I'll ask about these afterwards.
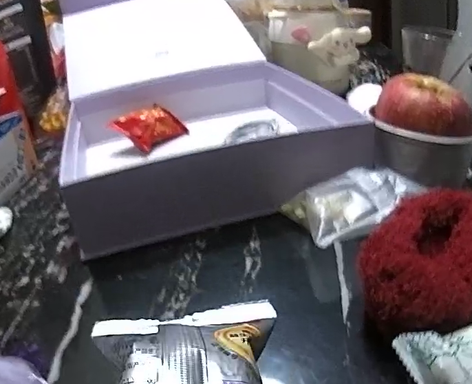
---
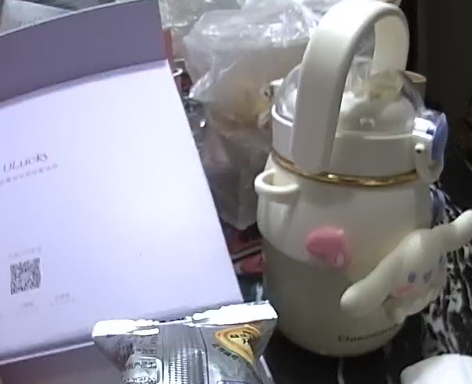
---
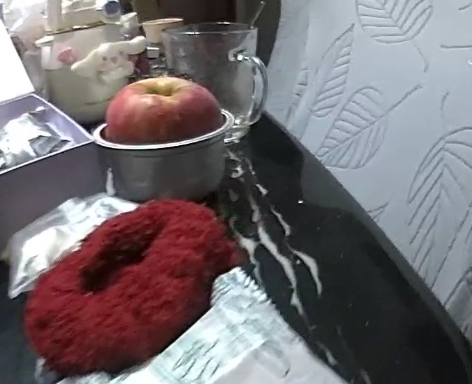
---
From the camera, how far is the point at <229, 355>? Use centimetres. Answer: 11.2
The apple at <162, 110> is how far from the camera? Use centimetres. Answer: 25.6
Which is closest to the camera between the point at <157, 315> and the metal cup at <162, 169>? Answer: point at <157, 315>
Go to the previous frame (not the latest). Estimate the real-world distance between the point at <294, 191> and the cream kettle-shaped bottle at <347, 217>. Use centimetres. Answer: 2.7
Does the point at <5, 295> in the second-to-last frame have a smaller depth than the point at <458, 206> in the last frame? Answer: Yes.
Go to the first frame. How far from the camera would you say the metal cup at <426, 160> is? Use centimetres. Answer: 28.3
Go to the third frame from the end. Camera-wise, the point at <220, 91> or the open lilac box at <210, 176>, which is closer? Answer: open lilac box at <210, 176>
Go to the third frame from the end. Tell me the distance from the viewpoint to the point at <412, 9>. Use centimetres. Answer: 322.7
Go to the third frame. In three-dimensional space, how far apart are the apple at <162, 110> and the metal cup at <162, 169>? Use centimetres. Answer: 3.7
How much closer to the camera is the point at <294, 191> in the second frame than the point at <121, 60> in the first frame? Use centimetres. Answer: 27.4
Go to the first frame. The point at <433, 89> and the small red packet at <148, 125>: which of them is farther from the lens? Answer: small red packet at <148, 125>
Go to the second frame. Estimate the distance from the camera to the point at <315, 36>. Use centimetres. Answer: 16.3
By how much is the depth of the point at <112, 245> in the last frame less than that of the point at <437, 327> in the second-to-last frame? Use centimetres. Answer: 7.3
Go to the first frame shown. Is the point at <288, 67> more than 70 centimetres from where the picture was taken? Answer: No.
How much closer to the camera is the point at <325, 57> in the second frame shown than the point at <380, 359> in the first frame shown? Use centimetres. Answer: 2.4
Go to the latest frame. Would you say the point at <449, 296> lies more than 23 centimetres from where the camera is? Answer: Yes.
